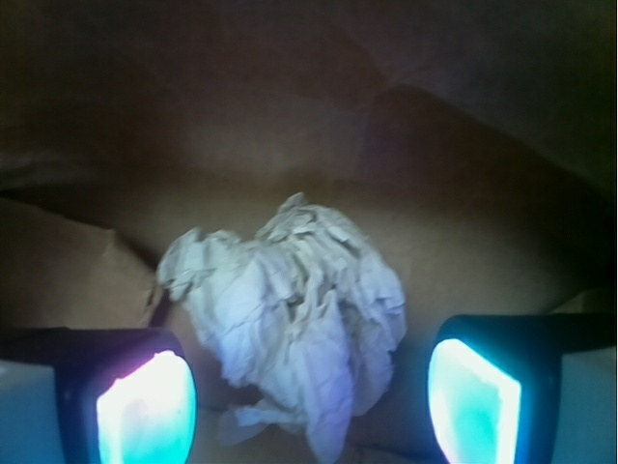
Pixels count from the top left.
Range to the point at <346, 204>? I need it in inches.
Estimated at 4.1 inches.

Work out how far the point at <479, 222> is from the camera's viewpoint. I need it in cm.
Looks like 9.8 centimetres.

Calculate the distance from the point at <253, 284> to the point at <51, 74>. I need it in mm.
Roughly 74 millimetres.

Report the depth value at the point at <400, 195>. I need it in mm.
Somewhere near 100 millimetres.

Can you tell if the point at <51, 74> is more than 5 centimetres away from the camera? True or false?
True.

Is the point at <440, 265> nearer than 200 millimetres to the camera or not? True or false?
True.

